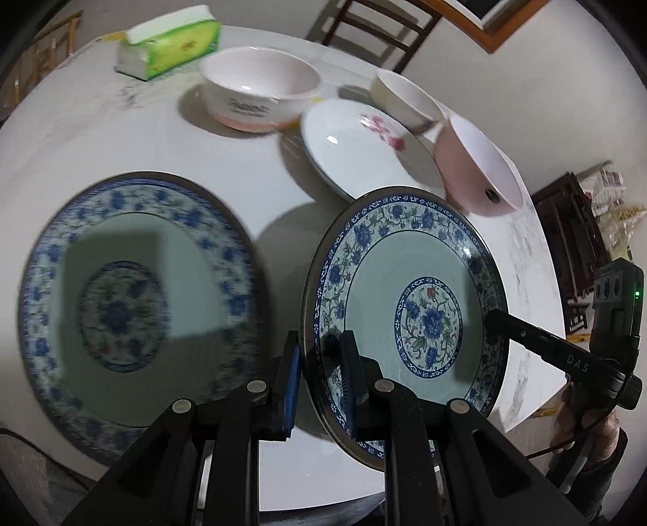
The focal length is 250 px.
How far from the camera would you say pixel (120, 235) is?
approximately 124 mm
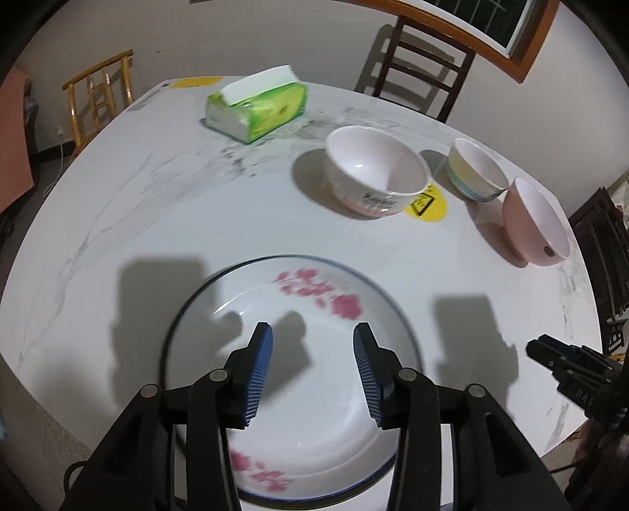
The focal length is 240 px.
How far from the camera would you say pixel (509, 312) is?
approximately 235 mm
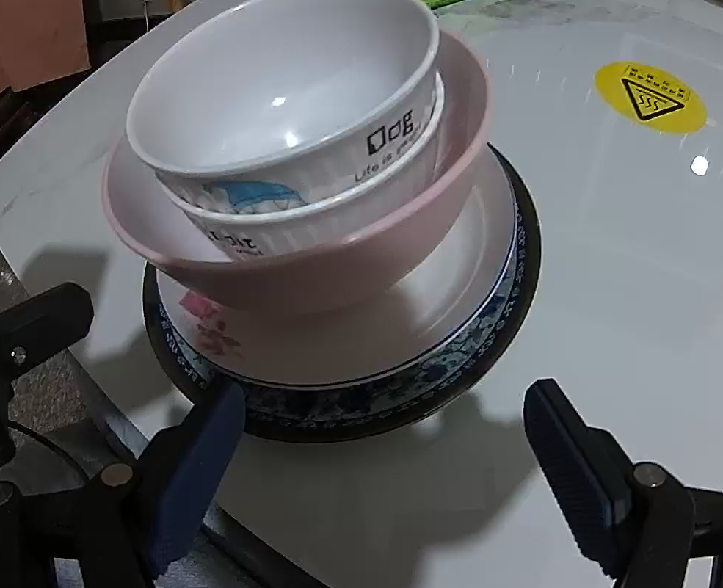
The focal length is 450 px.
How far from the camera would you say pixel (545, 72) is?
approximately 300 mm
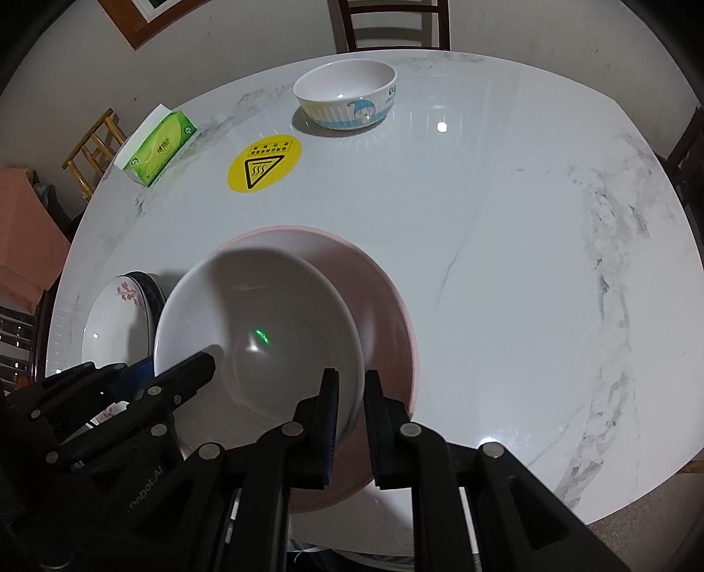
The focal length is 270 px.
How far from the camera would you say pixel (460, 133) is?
approximately 236 mm
